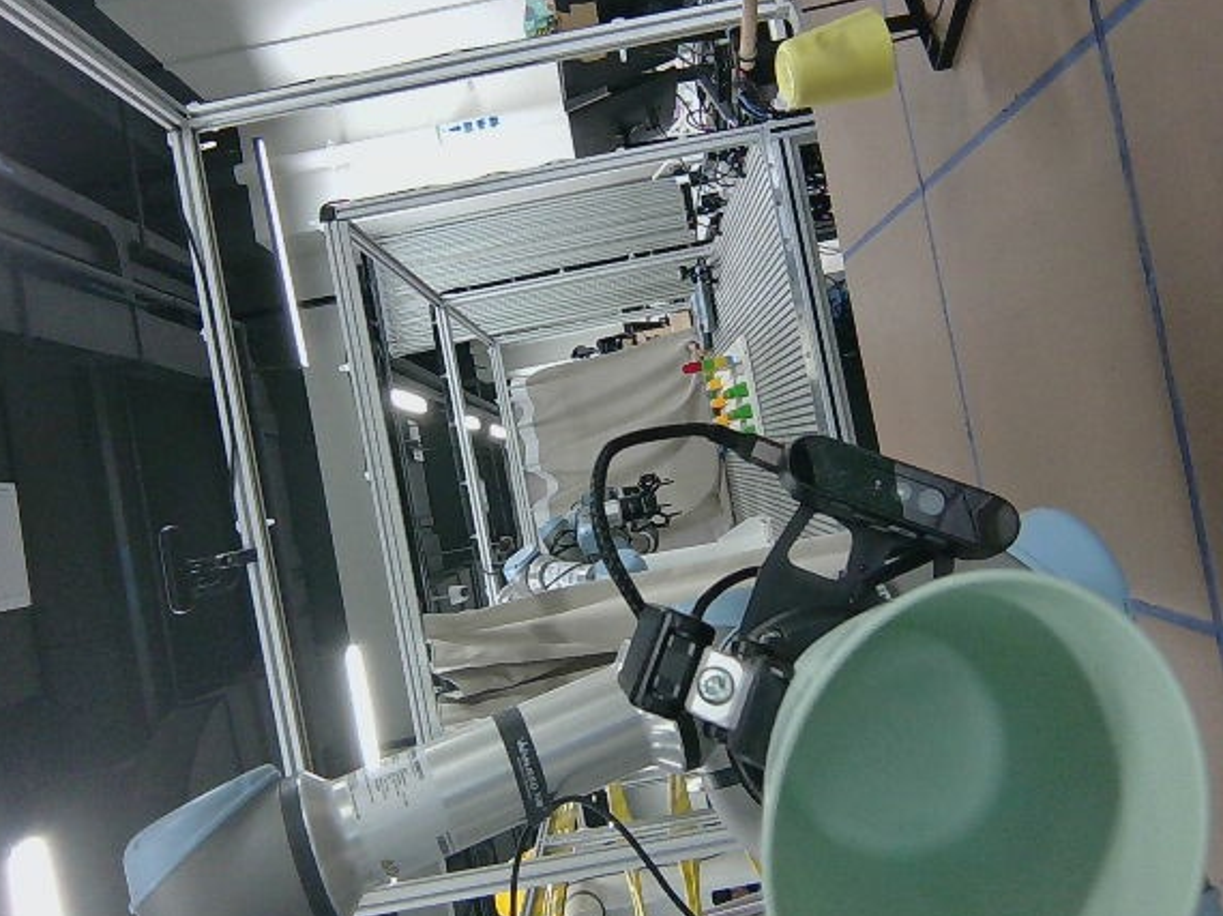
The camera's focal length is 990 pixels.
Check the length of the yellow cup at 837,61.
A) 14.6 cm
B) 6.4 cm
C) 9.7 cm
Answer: C)
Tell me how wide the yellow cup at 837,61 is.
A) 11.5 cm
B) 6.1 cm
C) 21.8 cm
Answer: B)
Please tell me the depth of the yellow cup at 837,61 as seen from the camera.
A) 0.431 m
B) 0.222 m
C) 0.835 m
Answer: C)
